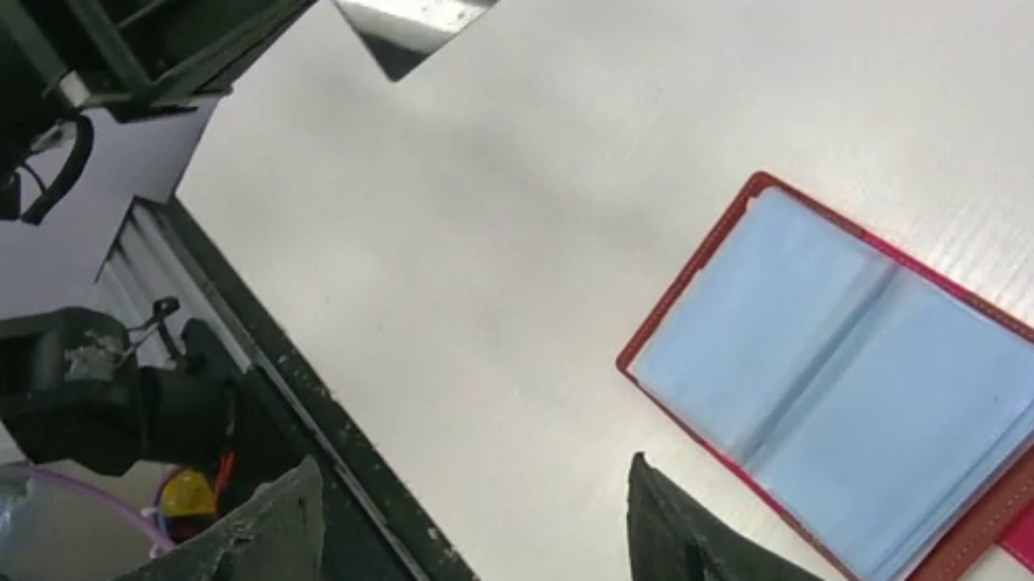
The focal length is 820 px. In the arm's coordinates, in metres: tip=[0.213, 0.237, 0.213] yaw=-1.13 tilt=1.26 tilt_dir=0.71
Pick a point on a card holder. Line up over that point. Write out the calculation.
Card holder: at (888, 410)
Spot straight below the gripper: (831, 546)
Offset right in the picture ≈ 0.025 m
Offset up in the picture ≈ 0.044 m
Picture right, in the arm's axes = (cos(yaw), sin(yaw)) = (cos(-1.13), sin(-1.13)) = (0.427, -0.904)
Picture up, in the arm's axes = (-sin(yaw), cos(yaw)) = (0.904, 0.427)
Move = offset right * picture right + offset up * picture up = 0.025 * (0.427, -0.904) + 0.044 * (0.904, 0.427) = (0.050, -0.004) m
Target = tip + move = (0.213, 0.237) + (0.050, -0.004) = (0.263, 0.233) m
Length of the move = sqrt(0.050^2 + (-0.004)^2) = 0.050 m
Lined up already (within 0.02 m)? 0.050 >= 0.02, so no
